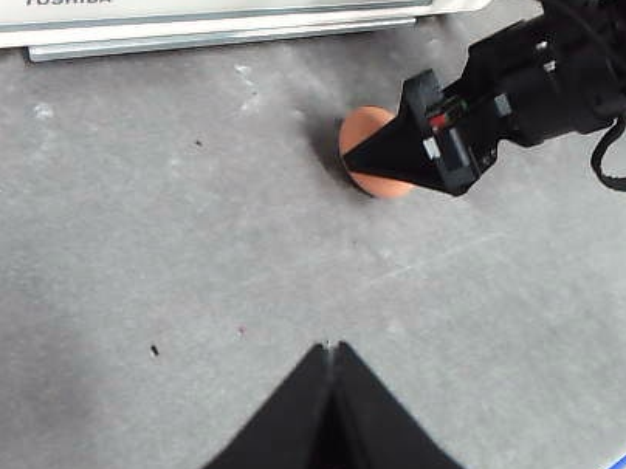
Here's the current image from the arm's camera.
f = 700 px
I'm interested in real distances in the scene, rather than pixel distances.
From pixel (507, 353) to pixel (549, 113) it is 146 millimeters.
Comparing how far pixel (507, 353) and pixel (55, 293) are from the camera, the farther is pixel (507, 353).
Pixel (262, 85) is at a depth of 433 millimeters.
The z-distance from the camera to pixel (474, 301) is 419 millimeters.
